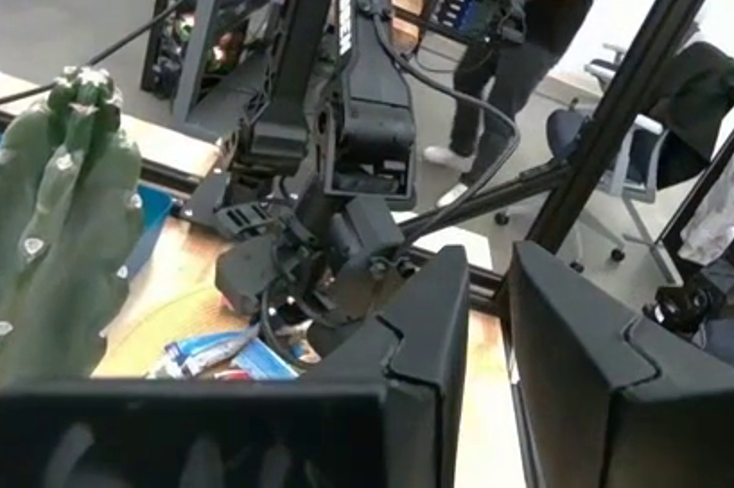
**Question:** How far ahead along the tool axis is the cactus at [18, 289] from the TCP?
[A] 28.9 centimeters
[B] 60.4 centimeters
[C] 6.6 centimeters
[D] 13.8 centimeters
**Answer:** [C] 6.6 centimeters

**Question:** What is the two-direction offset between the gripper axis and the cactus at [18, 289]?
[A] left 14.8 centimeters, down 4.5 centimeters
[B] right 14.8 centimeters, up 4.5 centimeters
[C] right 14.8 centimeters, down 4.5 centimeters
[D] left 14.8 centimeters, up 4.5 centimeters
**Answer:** [A] left 14.8 centimeters, down 4.5 centimeters

